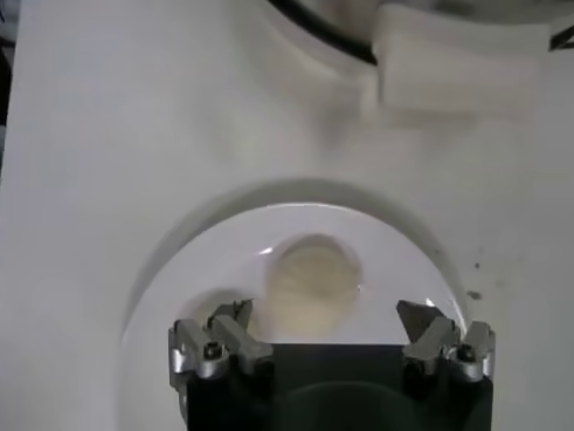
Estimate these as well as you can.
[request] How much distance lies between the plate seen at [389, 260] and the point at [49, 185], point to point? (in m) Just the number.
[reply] 0.309
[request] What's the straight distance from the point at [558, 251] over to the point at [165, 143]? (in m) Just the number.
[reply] 0.394
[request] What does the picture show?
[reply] A robot gripper is above a round white plate holding pale, rounded items on a white surface, with part of a dark-rimmed object at the top.
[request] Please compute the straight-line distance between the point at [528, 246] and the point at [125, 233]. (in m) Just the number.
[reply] 0.384
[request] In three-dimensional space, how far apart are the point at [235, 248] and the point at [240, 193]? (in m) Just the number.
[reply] 0.051
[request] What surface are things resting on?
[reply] A white tabletop
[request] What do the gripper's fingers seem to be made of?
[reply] They seem to be made of metal, with dark tips.
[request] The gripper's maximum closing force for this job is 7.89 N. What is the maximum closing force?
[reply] 7.89 N
